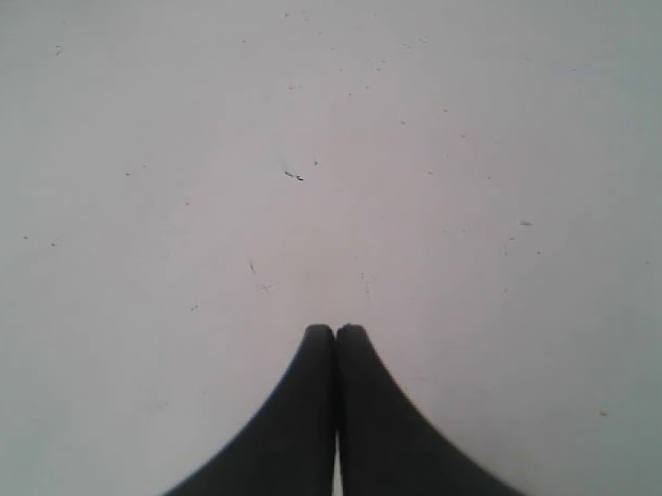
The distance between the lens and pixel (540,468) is 0.202 metres.
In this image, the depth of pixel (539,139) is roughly 0.325 metres.
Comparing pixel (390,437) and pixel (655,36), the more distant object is pixel (655,36).
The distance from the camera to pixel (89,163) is 0.335 metres.
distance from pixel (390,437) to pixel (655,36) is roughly 0.424 metres
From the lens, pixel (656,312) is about 0.243 metres away.
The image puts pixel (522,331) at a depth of 0.240 metres.
